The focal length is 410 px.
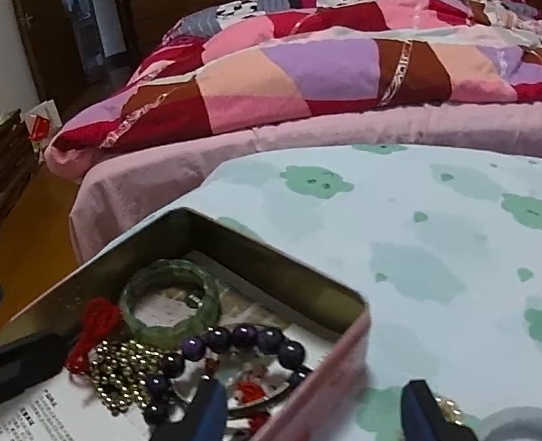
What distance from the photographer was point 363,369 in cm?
19.6

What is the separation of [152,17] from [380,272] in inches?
127.24

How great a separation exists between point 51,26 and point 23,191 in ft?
6.455

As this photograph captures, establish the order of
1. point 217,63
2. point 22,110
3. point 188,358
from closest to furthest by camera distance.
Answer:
point 188,358 < point 217,63 < point 22,110

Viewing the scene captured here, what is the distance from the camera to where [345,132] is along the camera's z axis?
32.26 inches

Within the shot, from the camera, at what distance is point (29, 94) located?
273.7 centimetres

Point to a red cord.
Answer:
(94, 328)

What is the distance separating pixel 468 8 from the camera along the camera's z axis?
47.54 inches

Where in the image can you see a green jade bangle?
(169, 301)

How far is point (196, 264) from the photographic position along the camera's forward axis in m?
0.273

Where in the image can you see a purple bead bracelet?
[241,344]

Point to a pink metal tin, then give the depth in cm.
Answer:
(321, 391), 15.9 cm

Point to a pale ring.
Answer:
(537, 432)

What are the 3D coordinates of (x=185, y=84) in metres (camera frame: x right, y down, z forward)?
(-0.197, -0.315, 0.889)

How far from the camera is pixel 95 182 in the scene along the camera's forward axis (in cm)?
81.0

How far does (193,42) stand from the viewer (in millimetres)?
1389

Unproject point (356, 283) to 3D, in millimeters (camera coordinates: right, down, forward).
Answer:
(54, 39, 251)

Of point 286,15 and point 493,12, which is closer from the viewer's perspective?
point 286,15

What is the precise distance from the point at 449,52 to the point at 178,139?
68.9cm

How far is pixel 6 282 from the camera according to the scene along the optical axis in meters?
1.334

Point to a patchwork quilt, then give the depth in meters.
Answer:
(354,71), 0.841 meters

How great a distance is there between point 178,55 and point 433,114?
84.1 centimetres

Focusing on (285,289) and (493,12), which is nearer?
(285,289)
